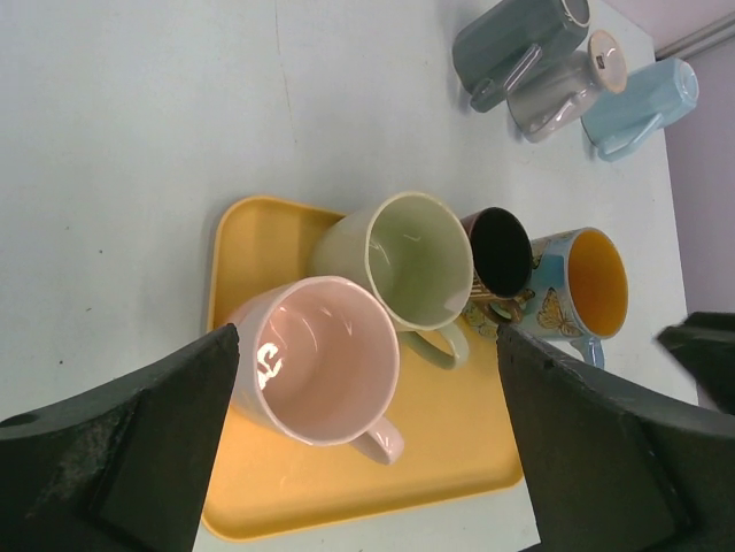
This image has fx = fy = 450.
From the camera's perspective, should a hand pushing the black mug at pixel <511, 43> sideways toward the gripper start on its left or right side? Answer in JSON.
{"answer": "right"}

From the camera's view, which side of the black mug at pixel <511, 43>, right or left, is farther from the gripper? Answer in JSON.
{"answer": "right"}

